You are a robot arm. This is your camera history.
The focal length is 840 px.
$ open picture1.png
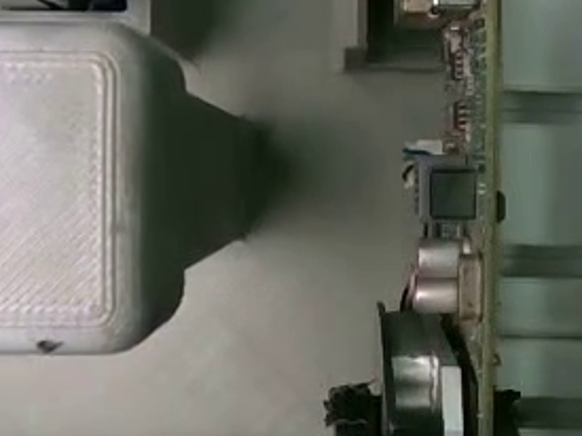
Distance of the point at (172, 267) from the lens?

Close to 0.080 metres.

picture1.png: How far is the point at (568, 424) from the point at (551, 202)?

Estimated: 0.058 metres.

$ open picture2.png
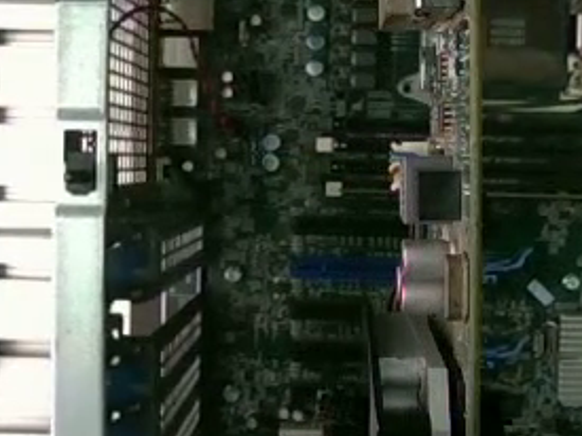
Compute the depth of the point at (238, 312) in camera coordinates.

It's about 0.414 metres away.

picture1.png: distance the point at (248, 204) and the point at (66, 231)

Close to 0.135 metres.

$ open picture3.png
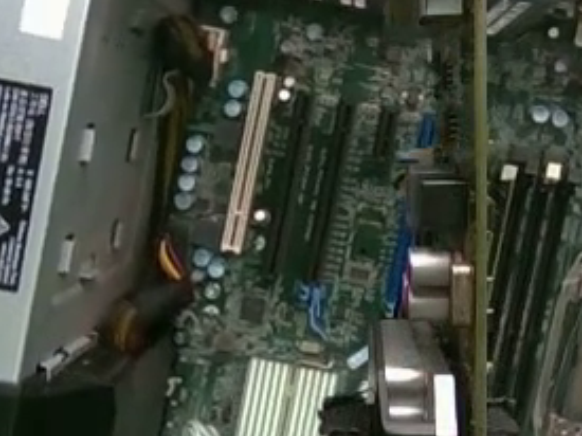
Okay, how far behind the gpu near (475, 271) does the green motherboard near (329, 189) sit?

0.268 metres behind.

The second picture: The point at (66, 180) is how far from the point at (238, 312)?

It's about 0.169 metres.

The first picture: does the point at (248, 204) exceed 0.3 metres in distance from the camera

No.

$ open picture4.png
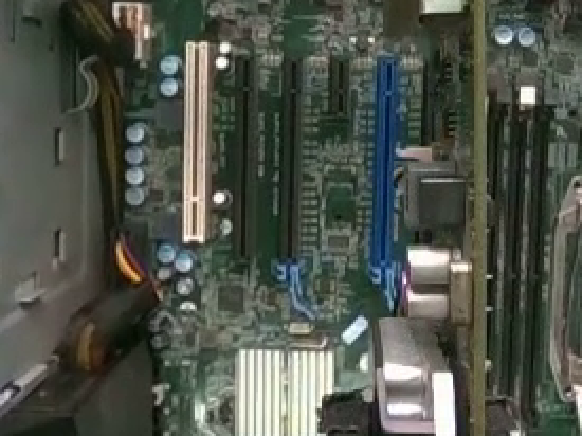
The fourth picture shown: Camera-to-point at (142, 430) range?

It's roughly 0.352 metres from the lens.

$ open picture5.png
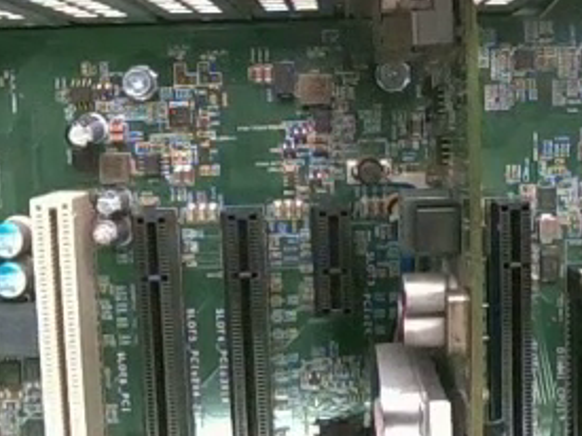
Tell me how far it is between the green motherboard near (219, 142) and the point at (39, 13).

Just about 0.048 metres.

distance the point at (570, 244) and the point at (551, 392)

approx 0.036 metres

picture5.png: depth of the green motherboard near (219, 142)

That's 0.196 metres.

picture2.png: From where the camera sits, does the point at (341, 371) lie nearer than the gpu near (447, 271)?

No.

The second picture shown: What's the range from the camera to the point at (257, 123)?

Depth: 0.406 metres.

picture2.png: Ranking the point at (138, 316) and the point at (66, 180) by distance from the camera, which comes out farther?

The point at (138, 316) is further away.

